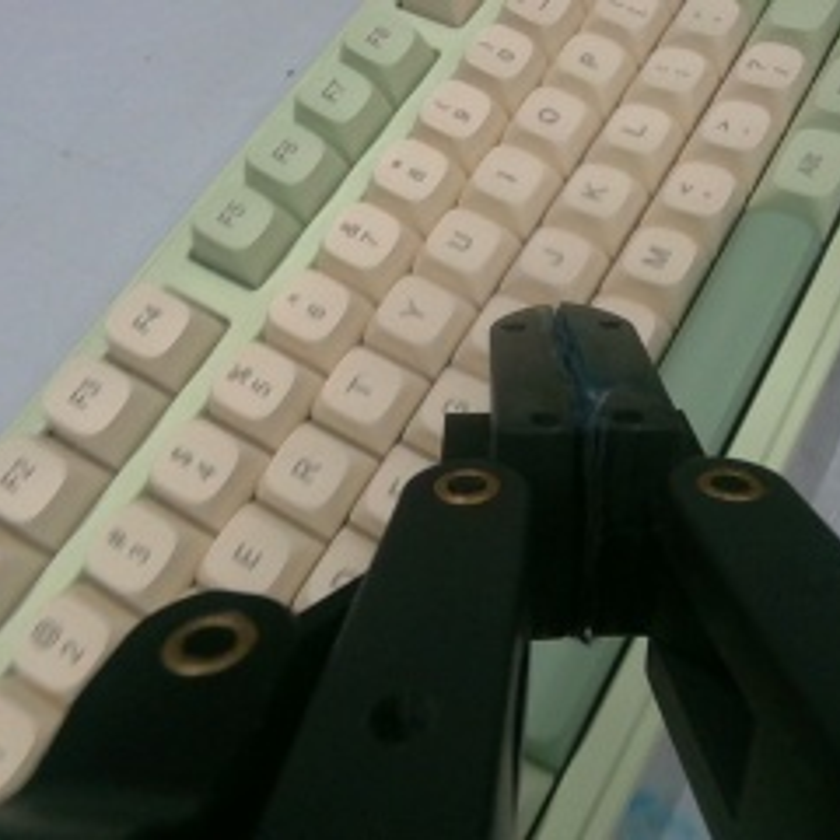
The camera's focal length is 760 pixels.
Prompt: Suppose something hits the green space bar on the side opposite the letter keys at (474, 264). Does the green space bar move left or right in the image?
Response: Left

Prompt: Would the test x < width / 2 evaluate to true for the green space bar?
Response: No

